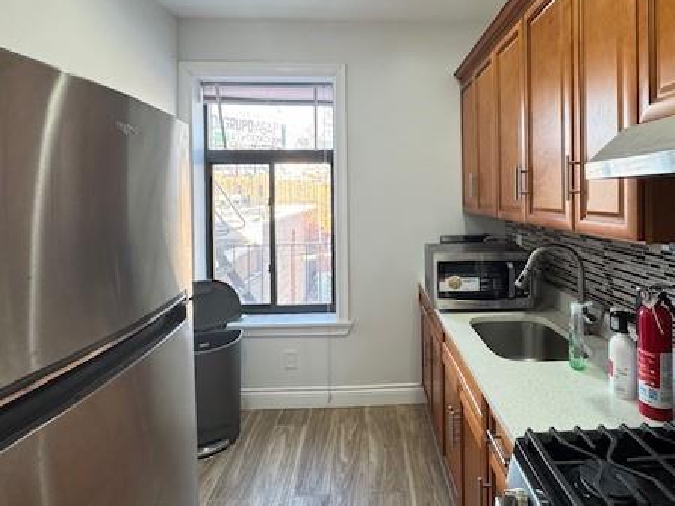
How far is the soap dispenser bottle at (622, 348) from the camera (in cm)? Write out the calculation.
Edges: (620, 307), (622, 400)
Actual size ≈ 26.9 cm
Size in pixels = √((622 - 620)² + (400 - 307)²) = 93 px
Focal length ≈ 420 px
Depth = focal length · actual size / size in pixels = 420 · 26.9 / 93 = 121.5 cm
